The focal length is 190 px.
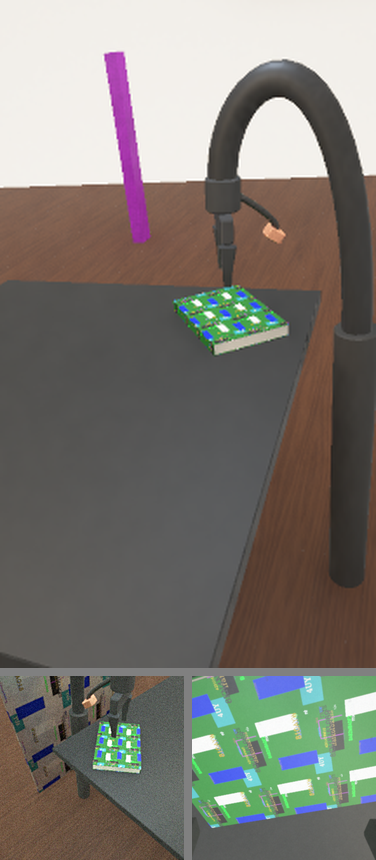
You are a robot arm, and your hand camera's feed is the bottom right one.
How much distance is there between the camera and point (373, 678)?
141mm

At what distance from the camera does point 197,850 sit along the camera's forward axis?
0.329 meters

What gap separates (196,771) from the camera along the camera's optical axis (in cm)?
19.0

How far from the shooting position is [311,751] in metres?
0.179

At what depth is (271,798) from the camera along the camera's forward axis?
217 mm

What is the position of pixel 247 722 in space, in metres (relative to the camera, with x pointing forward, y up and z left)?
(0.159, 0.038, 0.031)

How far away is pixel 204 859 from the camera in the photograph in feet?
1.142

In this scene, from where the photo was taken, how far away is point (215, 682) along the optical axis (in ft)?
0.450

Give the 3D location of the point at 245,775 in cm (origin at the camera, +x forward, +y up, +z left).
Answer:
(19.5, -0.8, 4.0)

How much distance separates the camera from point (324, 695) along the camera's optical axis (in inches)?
5.79

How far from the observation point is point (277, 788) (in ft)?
0.681
